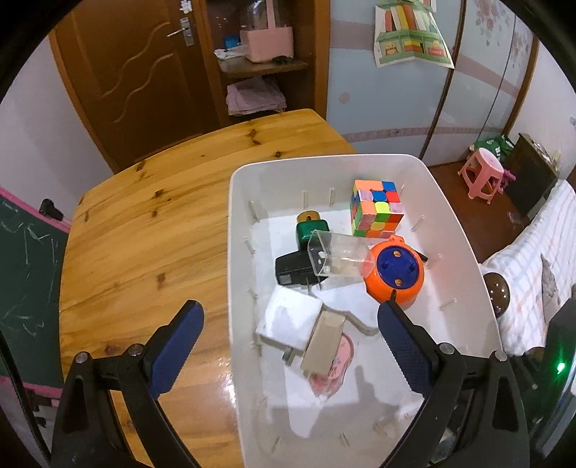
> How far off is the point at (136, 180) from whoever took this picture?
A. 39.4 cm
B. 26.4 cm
A
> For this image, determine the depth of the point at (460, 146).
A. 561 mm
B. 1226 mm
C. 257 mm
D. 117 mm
B
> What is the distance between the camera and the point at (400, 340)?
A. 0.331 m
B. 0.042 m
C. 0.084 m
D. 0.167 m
C
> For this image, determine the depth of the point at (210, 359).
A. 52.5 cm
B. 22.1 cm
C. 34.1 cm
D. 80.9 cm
B
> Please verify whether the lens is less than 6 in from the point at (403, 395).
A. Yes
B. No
B
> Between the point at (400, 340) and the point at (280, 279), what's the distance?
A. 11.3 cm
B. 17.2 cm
B
